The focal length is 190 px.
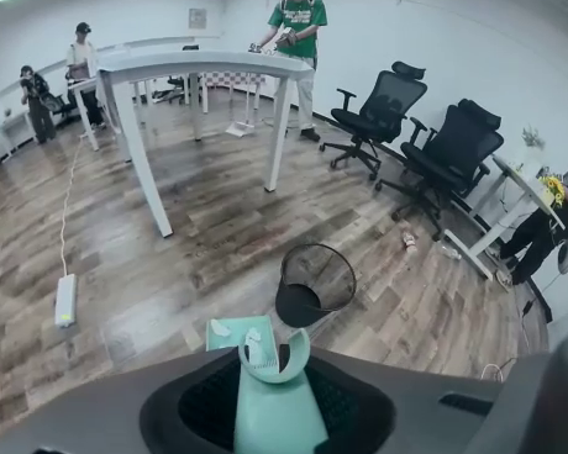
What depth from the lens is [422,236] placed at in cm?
126.2

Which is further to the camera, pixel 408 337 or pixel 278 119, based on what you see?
pixel 278 119

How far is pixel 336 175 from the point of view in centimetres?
160.0

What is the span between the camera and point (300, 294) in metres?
0.76

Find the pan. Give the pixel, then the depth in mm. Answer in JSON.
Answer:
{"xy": [235, 333], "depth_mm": 579}

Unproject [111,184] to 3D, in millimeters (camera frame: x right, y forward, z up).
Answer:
(-1257, 1057, 368)

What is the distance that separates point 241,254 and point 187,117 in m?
2.48

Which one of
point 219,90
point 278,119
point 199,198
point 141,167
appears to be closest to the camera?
point 141,167

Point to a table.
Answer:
(213, 62)

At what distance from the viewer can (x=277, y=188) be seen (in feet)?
4.23

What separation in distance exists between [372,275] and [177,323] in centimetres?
92.5

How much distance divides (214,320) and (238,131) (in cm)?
201.5

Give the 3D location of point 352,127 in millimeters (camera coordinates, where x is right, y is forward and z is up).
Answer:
(588, 1508, 853)

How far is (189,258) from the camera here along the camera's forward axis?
773 mm

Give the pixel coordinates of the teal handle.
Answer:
(279, 432)

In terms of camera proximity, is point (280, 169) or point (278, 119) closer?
point (278, 119)

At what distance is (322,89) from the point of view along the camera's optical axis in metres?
2.86

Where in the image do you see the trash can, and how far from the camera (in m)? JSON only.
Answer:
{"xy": [315, 286], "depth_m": 0.771}

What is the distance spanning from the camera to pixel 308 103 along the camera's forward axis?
1.98 meters

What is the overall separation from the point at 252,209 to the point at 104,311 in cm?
90.5

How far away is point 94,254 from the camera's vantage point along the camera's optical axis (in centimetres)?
65.8
